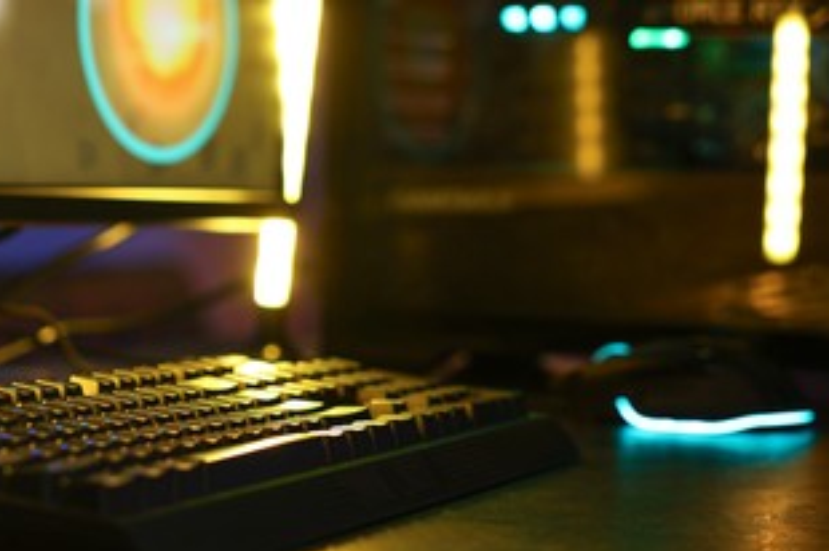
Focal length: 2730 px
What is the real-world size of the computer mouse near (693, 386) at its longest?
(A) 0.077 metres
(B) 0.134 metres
B

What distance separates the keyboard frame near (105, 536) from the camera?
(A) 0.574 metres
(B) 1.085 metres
B

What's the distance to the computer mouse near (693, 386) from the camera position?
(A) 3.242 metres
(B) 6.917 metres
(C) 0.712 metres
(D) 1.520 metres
D

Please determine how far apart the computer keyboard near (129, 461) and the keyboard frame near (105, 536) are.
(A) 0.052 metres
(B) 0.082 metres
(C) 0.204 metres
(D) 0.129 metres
A

